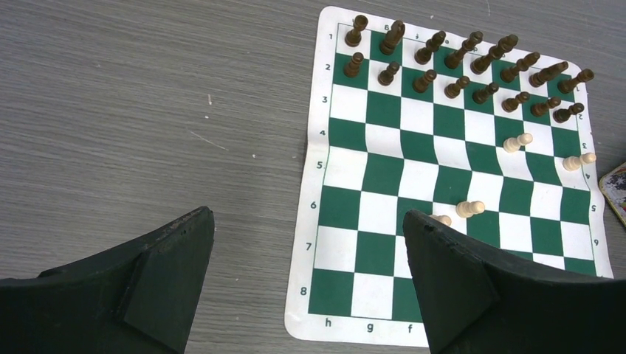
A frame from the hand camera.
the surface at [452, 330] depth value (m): 0.096
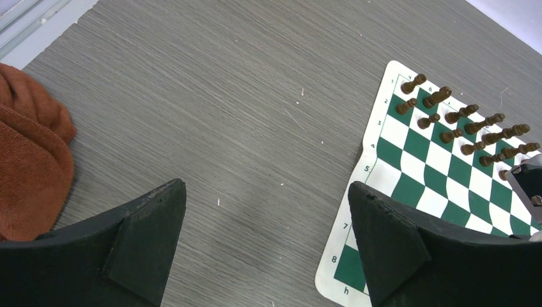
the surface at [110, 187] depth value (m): 0.246
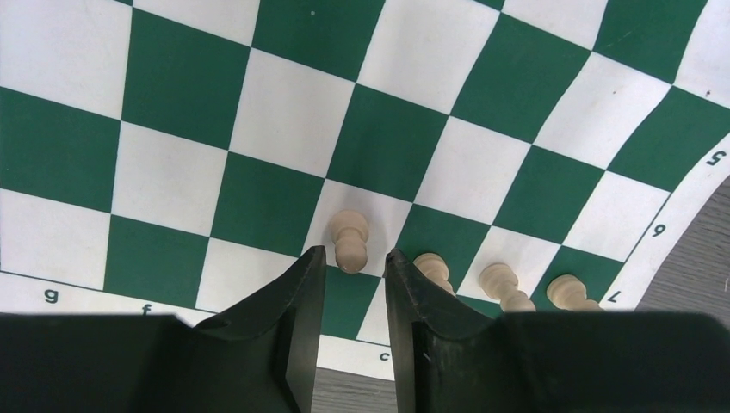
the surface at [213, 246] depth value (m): 0.151
